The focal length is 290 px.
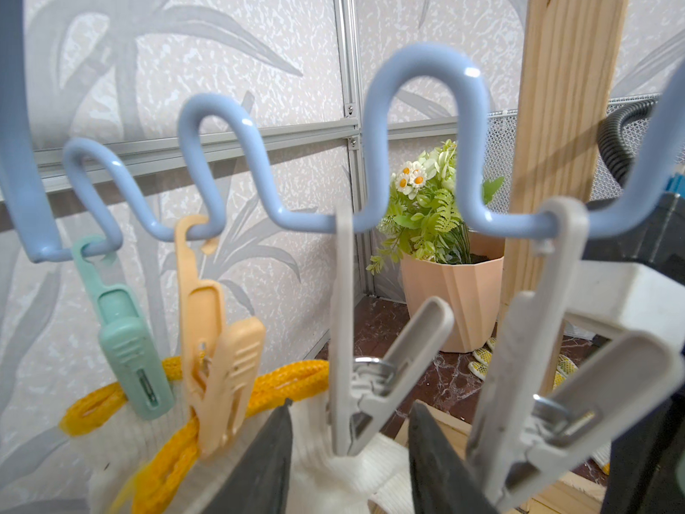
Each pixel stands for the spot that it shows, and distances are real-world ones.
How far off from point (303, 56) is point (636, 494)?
614mm

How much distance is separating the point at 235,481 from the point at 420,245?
1.296ft

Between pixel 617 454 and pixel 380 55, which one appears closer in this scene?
pixel 617 454

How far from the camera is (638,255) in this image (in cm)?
9.0

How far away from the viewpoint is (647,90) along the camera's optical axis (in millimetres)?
420

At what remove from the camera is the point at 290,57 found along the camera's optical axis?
1.599ft

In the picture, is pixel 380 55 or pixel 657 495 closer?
pixel 657 495

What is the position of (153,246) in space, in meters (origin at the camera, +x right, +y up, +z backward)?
(-0.216, 0.012, -0.336)

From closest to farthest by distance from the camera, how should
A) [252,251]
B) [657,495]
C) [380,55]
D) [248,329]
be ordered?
[248,329] < [657,495] < [252,251] < [380,55]

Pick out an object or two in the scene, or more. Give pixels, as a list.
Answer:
- orange clip (215, 369)
- hanger (424, 61)
- mint clip (131, 352)
- grey clip (362, 378)

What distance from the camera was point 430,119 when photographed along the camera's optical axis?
57.6cm

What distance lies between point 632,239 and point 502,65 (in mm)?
541

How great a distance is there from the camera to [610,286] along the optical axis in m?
0.10

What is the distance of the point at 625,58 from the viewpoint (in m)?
0.42

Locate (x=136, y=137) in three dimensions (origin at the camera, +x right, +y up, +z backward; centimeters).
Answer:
(-21.8, 11.8, -31.0)

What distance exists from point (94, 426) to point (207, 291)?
7.0 cm

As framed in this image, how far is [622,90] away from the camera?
43.3cm

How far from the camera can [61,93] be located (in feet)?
0.84
